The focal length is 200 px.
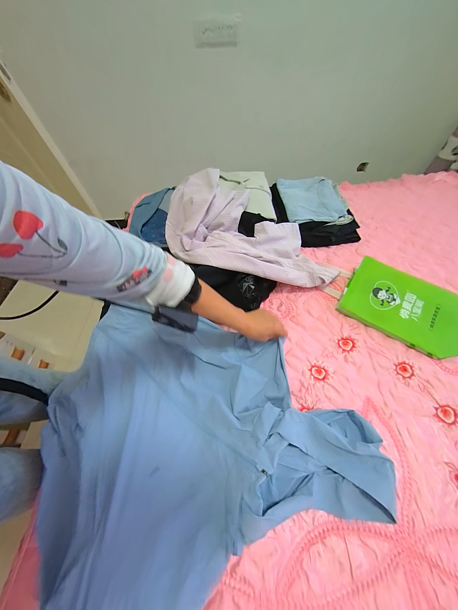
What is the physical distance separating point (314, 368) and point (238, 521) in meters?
0.338

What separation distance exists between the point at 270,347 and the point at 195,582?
1.259ft

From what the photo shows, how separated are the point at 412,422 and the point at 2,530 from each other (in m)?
1.785

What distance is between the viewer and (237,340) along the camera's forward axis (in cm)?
52.1

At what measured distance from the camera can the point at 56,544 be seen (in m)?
0.323

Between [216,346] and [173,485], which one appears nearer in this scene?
[173,485]

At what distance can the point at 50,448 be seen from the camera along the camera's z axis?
1.420ft

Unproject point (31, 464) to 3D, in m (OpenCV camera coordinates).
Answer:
(-0.457, 0.369, 0.471)

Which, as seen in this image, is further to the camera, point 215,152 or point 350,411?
point 215,152

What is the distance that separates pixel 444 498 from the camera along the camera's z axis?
15.01 inches

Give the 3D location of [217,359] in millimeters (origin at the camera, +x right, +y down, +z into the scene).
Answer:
(-28, 137, 508)

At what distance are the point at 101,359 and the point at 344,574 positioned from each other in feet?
2.141

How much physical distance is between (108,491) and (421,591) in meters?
0.537

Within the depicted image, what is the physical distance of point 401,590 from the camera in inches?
12.83

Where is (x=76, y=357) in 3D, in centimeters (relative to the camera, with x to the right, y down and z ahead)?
(-82.1, 28.2, 109.2)

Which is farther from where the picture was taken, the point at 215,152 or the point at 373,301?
the point at 215,152

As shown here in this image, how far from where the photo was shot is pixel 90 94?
0.765 metres

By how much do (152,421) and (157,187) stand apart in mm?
1096

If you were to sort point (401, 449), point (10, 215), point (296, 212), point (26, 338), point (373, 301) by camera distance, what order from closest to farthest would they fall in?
point (10, 215), point (401, 449), point (373, 301), point (296, 212), point (26, 338)

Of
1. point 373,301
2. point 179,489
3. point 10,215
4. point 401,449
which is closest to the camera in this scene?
point 10,215

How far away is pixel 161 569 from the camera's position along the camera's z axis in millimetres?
293

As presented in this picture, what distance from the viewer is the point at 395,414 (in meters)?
0.460

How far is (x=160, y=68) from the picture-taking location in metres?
0.485
